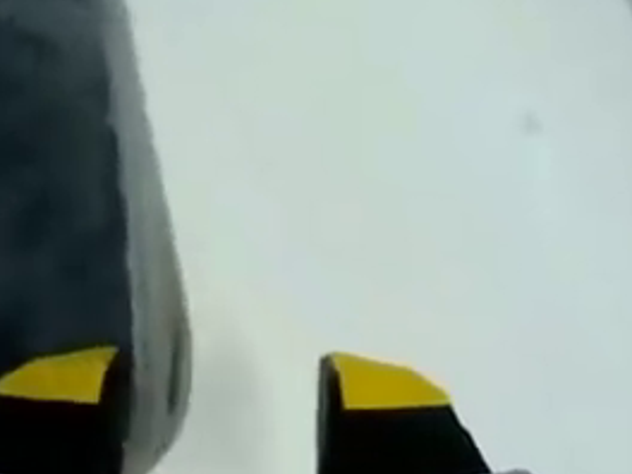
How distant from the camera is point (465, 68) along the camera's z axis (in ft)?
0.876

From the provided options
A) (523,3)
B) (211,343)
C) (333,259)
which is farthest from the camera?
(523,3)

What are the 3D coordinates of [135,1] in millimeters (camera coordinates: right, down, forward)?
(-64, -85, 161)

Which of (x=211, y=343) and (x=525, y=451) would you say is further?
(x=525, y=451)

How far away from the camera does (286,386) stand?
16.0 cm

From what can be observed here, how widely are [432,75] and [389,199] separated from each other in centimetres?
8.3

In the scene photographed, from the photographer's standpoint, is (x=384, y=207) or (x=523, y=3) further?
(x=523, y=3)

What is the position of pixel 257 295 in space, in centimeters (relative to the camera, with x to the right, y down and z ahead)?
(-1.8, 1.9, 16.2)

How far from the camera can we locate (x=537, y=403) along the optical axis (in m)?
0.234

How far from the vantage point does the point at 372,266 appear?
192 millimetres

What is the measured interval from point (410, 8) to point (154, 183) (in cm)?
18.2

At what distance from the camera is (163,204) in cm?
15.0

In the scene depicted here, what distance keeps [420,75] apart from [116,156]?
0.524ft

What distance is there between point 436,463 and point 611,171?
362 mm

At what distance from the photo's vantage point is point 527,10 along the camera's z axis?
1.162 ft

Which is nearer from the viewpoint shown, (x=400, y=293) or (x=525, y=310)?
(x=400, y=293)

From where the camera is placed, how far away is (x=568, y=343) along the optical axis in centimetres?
26.2

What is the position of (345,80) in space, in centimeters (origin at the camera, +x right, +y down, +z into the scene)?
(1.4, -6.6, 21.0)

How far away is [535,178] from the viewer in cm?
27.9

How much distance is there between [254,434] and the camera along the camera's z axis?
0.493 feet

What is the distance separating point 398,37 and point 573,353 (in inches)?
7.96

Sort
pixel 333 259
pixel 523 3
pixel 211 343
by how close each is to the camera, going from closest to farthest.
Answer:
pixel 211 343 < pixel 333 259 < pixel 523 3

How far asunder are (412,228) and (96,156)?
12.8 centimetres
